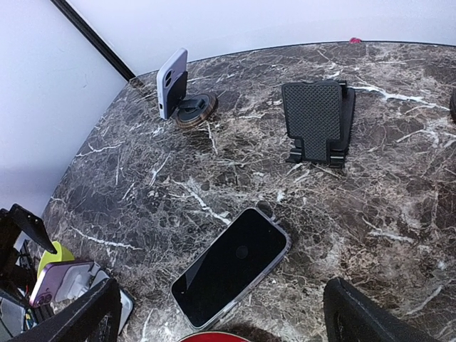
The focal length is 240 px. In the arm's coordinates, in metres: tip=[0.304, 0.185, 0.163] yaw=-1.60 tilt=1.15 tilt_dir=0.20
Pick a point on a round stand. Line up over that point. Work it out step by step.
Round stand: at (189, 117)
Spot straight below the gripper: (296, 310)
Offset right in the image ≈ -0.142 m
Offset up in the image ≈ 0.335 m
Image right, in the arm's axes = (cos(yaw), sin(yaw)) = (cos(-1.60), sin(-1.60)) = (-0.029, -1.000)
Image up, in the arm's axes = (-sin(yaw), cos(yaw)) = (1.000, -0.029)
Move = offset right × image right + offset up × image up = -0.142 × (-0.029, -1.000) + 0.335 × (1.000, -0.029) = (0.339, 0.132) m
New position = tip + move = (0.304, 0.185) + (0.339, 0.132) = (0.643, 0.317) m
Length of the move = √(0.339² + 0.132²) = 0.364 m
Lined up before the move (within 0.02 m)? 0.364 ≥ 0.02, so no
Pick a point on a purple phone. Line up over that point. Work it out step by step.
Purple phone: at (58, 283)
Spot straight below the gripper: (296, 310)
Offset right in the image ≈ -0.284 m
Offset up in the image ≈ 0.020 m
Image right, in the arm's axes = (cos(yaw), sin(yaw)) = (cos(-1.60), sin(-1.60)) = (-0.029, -1.000)
Image up, in the arm's axes = (-sin(yaw), cos(yaw)) = (1.000, -0.029)
Move = offset right × image right + offset up × image up = -0.284 × (-0.029, -1.000) + 0.020 × (1.000, -0.029) = (0.028, 0.283) m
New position = tip + move = (0.304, 0.185) + (0.028, 0.283) = (0.332, 0.468) m
Length of the move = √(0.028² + 0.283²) = 0.284 m
Lined up before the move (within 0.02 m)? 0.284 ≥ 0.02, so no
